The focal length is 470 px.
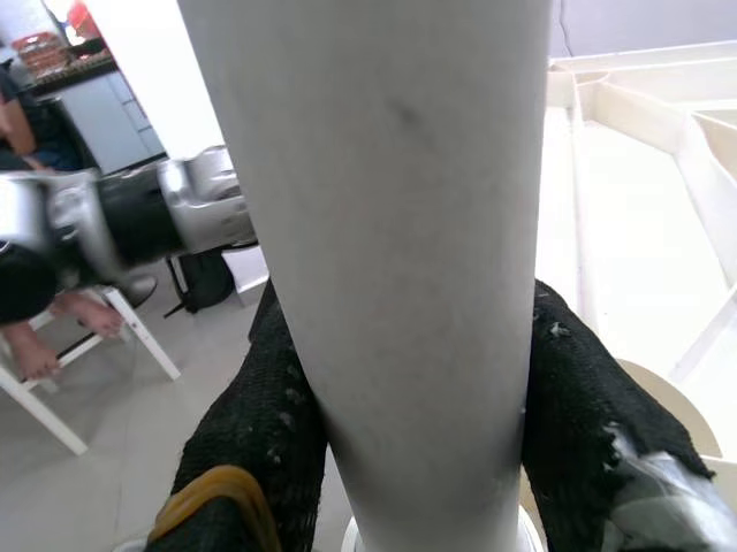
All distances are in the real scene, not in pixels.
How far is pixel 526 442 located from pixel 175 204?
0.234m

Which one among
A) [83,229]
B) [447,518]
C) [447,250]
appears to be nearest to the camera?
[447,250]

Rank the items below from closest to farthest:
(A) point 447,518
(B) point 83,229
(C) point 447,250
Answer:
1. (C) point 447,250
2. (A) point 447,518
3. (B) point 83,229

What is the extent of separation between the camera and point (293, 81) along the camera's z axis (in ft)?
0.168

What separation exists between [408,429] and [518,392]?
1.7 centimetres

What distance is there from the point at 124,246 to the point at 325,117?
255 mm

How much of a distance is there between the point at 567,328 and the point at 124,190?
0.265m

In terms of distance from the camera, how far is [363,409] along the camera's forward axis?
0.204ft

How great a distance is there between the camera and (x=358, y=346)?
0.057m

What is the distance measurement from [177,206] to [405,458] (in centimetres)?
22.7

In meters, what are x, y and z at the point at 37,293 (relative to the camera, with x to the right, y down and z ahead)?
(-0.184, 0.013, 0.255)

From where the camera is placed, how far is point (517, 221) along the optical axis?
0.180 feet

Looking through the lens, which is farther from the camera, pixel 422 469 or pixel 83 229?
pixel 83 229

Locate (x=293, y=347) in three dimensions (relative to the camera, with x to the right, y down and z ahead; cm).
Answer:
(-1.2, 1.2, 7.2)

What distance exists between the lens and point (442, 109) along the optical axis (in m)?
0.051

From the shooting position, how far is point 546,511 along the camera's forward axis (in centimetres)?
6.6

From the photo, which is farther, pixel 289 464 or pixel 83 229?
pixel 83 229

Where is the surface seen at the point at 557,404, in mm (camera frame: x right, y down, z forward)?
(26, 18, 63)

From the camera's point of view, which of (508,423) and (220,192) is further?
(220,192)

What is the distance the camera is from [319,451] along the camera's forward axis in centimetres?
6.9

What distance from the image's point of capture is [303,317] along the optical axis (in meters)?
0.059

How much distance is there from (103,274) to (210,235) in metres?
0.071

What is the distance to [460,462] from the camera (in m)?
0.067
